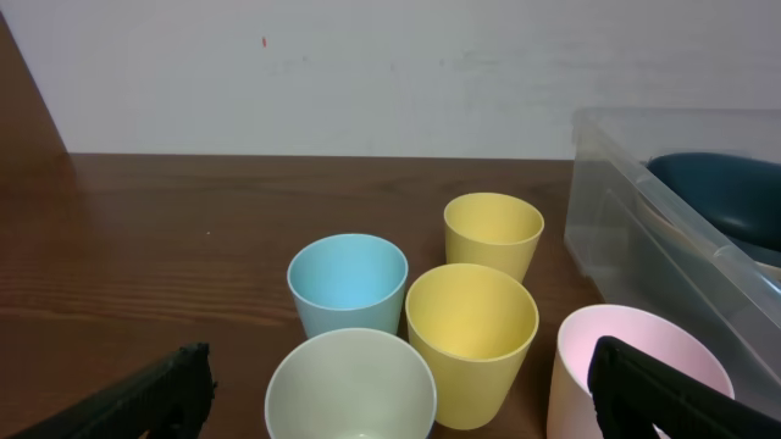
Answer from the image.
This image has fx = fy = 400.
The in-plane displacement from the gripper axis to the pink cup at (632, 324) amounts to 13.7 centimetres to the right and 8.0 centimetres down.
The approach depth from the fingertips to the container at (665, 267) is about 13.7 centimetres.
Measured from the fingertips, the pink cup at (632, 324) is 19.0 centimetres away.
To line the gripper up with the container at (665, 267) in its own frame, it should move 17.0 centimetres to the right and 6.2 centimetres down.
